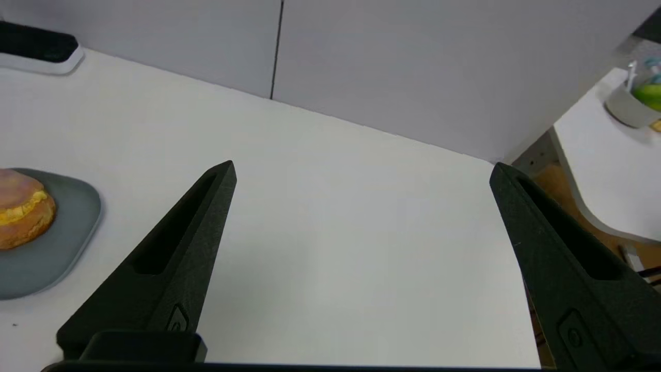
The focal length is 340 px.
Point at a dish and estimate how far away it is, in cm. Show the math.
Location: (57, 248)
Edge pixels: (40, 291), (62, 175)
Apparent size = √((62 - 40)² + (291 - 175)²) = 118 px
Physical size ≈ 12.7 cm
Depth = focal length × physical size / apparent size = 340 × 12.7 / 118 = 36.6 cm
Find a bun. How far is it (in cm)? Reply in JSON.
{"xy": [20, 209], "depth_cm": 31.6}
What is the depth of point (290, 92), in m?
0.53
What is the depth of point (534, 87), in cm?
46.1
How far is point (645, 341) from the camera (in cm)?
6.1
